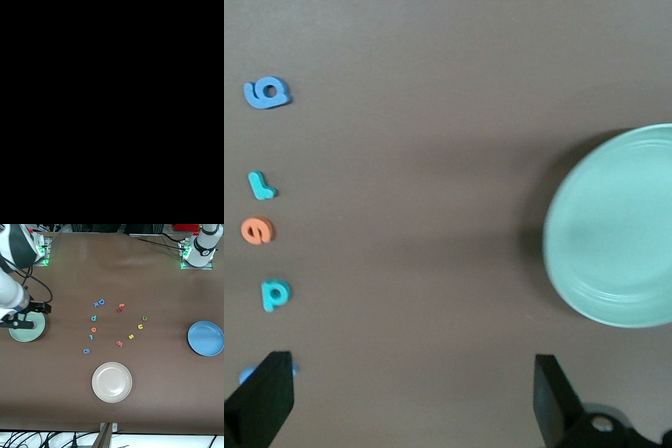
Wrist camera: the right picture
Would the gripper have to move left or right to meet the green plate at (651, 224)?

right

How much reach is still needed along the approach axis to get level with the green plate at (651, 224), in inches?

9.0

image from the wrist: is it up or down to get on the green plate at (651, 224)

up

